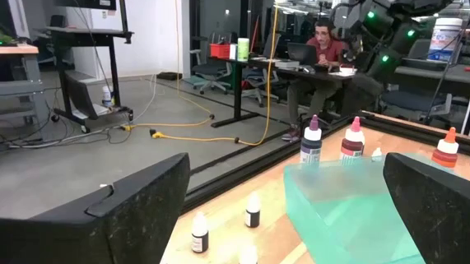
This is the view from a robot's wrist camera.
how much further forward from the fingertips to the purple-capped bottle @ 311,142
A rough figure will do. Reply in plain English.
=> 12 inches more.
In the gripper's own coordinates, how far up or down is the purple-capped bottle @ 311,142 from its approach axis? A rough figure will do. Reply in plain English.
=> You'd move 5 inches down.
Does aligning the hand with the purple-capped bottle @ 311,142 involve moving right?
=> yes
